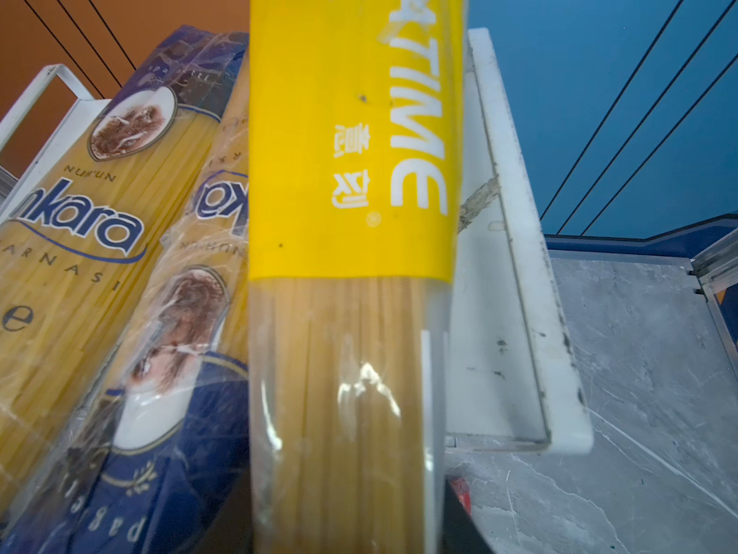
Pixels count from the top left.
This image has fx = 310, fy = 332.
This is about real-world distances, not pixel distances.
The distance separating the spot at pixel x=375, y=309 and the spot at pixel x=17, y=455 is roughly 138 mm.
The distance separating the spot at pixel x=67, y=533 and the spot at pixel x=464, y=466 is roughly 409 mm.
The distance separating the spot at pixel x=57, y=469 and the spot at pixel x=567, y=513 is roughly 473 mm.
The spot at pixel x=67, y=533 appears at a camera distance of 75 mm.
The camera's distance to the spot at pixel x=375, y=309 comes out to 66 mm.
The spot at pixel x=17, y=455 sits 101 mm from the camera.
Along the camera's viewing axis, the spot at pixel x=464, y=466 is 399 mm out.
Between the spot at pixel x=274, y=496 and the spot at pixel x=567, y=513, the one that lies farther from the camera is the spot at pixel x=567, y=513.
